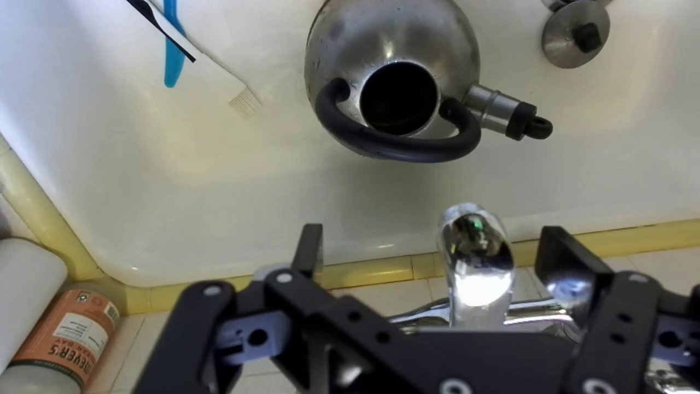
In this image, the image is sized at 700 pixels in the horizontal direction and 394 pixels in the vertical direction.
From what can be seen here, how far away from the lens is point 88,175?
42.5cm

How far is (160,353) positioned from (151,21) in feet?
1.483

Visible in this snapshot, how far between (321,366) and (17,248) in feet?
1.370

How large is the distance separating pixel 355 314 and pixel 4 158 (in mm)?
408

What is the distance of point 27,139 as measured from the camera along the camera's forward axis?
1.189 feet

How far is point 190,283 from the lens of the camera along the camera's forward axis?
469 mm

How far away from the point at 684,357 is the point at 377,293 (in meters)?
0.345

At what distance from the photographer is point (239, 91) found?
19.19 inches

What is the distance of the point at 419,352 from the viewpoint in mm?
77

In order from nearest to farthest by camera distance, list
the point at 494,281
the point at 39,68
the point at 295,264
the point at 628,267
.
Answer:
the point at 295,264 → the point at 494,281 → the point at 39,68 → the point at 628,267

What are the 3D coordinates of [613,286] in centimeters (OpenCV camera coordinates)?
(7.3, 2.5, 11.2)

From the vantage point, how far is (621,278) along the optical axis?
0.117 m

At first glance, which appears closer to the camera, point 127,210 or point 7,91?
point 7,91

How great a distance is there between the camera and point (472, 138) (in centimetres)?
32.3

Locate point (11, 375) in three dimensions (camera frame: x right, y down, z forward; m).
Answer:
(-0.288, 0.149, 0.340)

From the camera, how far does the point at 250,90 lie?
49.0cm

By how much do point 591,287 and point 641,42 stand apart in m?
0.488

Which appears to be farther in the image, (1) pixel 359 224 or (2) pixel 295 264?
(1) pixel 359 224

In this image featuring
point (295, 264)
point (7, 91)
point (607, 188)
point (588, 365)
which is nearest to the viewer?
point (588, 365)

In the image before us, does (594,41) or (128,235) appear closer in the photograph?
(594,41)

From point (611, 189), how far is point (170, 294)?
522 millimetres

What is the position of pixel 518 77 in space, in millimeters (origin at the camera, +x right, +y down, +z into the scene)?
(205, -149, 495)

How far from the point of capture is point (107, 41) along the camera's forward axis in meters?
0.443
